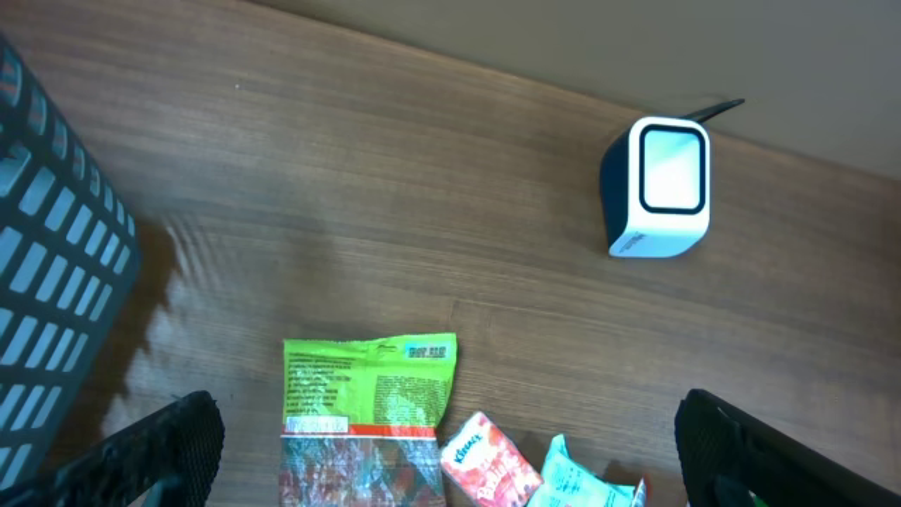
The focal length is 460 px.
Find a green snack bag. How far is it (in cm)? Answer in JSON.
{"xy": [368, 387], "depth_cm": 36.3}
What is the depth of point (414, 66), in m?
0.513
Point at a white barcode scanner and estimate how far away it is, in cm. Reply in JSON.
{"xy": [655, 166], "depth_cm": 42.9}
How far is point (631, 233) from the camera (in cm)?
43.4
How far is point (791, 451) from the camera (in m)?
0.066
